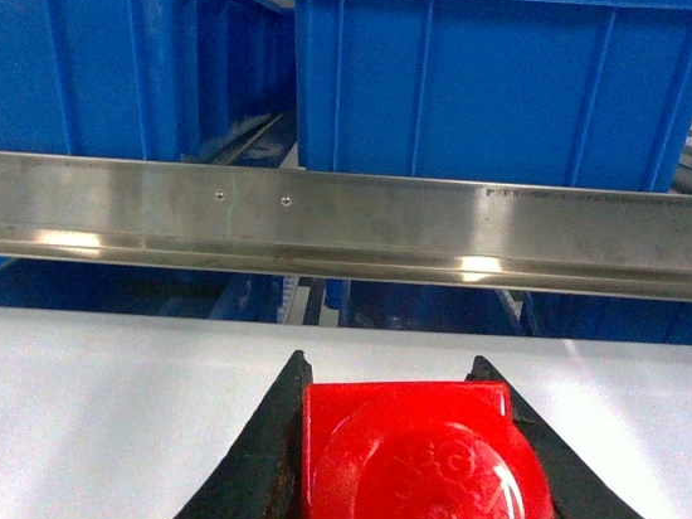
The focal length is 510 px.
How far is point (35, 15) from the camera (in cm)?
37.7
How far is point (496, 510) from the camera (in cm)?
6.2
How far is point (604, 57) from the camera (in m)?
0.383
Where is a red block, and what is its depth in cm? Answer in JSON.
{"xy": [414, 466], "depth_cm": 6.3}
